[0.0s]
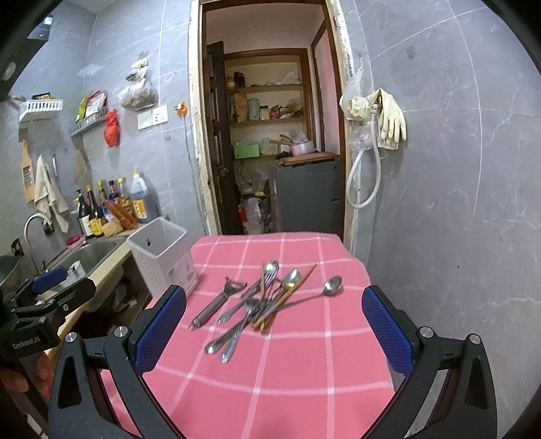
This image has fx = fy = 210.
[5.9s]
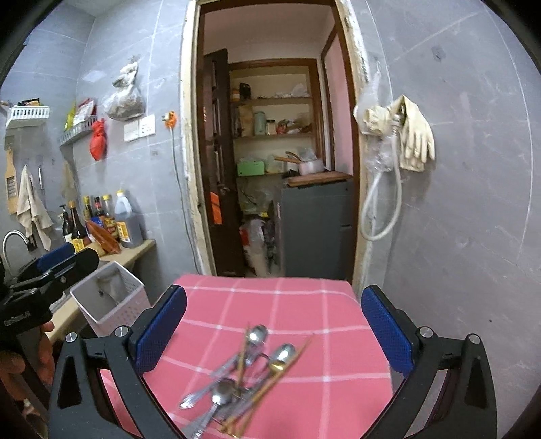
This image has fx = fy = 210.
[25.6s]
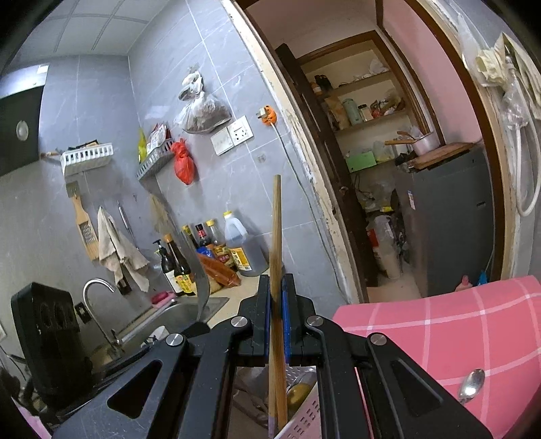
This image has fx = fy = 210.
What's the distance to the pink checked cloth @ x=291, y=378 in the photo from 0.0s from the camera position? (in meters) 0.239 metres.
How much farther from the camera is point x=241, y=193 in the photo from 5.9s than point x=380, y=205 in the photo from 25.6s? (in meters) 0.404 metres.
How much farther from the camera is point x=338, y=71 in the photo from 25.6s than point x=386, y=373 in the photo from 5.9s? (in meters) 1.256 metres.
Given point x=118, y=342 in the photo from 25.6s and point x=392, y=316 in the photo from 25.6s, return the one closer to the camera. Point x=392, y=316 in the photo from 25.6s.
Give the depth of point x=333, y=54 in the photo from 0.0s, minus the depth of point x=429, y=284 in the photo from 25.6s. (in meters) -0.124 metres.
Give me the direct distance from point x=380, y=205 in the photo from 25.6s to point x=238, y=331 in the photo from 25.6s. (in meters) 1.918 metres.
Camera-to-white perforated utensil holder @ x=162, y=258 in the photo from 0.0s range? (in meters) 0.350 metres.
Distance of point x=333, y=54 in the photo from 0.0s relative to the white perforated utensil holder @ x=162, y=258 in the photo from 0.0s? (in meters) 1.168 metres.
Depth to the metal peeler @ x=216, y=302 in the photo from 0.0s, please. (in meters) 0.399 metres.
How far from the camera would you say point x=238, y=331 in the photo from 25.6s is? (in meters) 0.072 metres.
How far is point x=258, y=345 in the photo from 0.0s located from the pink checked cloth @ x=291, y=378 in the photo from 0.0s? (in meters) 0.083 metres.
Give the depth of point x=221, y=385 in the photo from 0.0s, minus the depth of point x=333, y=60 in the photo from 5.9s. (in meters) -0.987 metres.
